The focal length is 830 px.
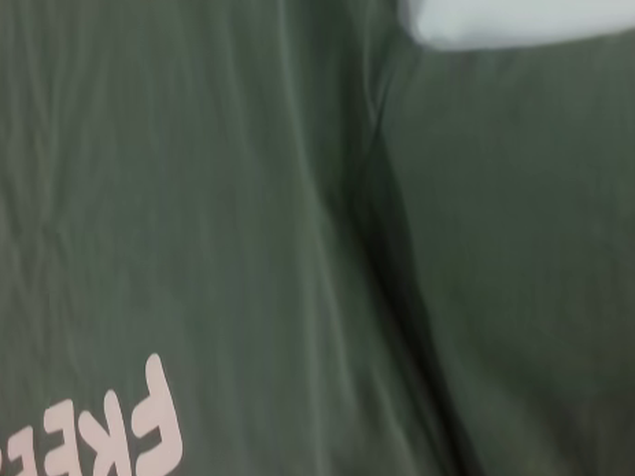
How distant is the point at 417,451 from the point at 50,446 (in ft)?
0.74

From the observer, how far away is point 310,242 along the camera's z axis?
279 millimetres

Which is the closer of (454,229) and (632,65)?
(632,65)

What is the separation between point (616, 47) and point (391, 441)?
0.13 m

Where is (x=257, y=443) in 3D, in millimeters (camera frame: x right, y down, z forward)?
(-21, 72, 293)

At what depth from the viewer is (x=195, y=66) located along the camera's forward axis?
337 mm

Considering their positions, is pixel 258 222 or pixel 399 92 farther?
pixel 258 222

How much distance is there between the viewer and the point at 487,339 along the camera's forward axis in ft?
0.75

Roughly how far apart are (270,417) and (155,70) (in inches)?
6.34

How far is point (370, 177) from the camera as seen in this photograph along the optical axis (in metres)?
0.26

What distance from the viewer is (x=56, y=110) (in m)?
0.42

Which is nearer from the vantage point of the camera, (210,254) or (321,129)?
(321,129)

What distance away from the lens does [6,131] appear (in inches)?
18.33

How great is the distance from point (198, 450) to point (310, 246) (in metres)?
0.10

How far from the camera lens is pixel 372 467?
0.25 metres

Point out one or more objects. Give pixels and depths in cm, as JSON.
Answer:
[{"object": "lettering", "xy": [100, 465], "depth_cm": 36.7}]

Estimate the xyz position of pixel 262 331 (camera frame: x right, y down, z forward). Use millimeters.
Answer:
(-19, 33, 294)

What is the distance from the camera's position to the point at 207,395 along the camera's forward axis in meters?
0.32
